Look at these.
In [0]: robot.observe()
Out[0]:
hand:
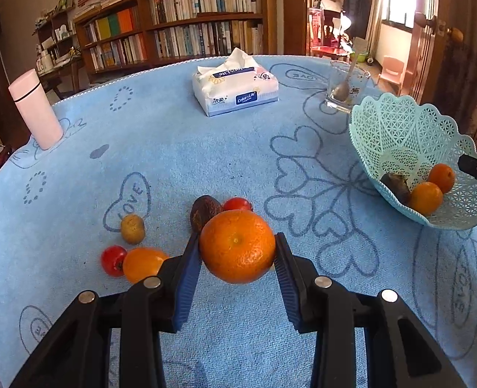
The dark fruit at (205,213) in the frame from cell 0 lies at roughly 7.4 in from the camera.
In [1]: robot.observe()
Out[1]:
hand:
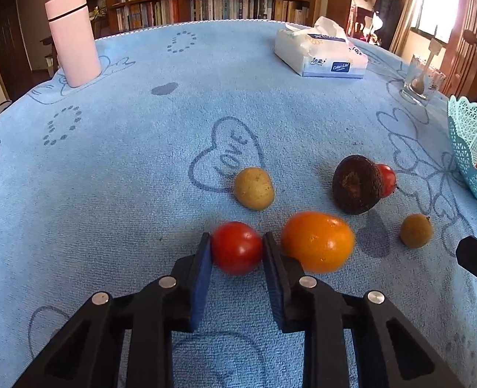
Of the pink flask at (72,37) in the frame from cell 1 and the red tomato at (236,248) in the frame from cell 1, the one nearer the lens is the red tomato.
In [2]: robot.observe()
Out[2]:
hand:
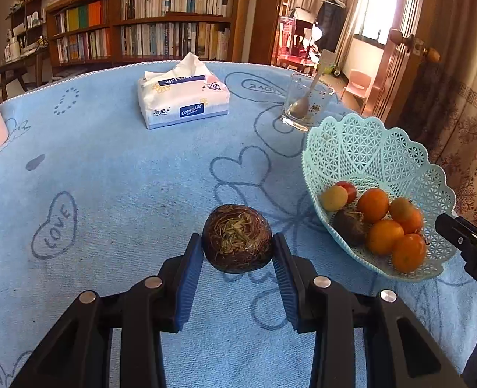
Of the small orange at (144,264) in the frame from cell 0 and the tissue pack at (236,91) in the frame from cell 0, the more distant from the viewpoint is the tissue pack.
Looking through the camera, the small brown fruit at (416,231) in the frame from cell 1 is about 4.8 in away.
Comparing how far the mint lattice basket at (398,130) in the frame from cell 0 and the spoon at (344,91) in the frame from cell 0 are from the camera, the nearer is the mint lattice basket.
